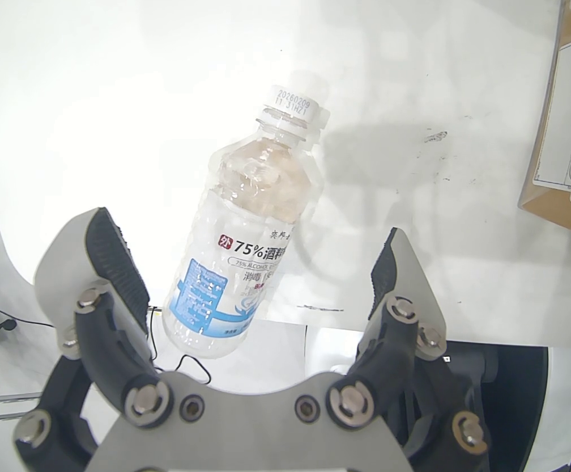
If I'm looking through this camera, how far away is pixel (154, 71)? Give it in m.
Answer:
about 0.185 m
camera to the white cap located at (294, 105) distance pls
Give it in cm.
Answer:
about 15.4 cm
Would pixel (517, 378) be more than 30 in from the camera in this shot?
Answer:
nope
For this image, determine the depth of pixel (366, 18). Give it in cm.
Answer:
about 16.9 cm
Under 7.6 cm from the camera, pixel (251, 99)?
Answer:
nope
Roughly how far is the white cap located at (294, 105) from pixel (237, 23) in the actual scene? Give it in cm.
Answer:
about 8.3 cm
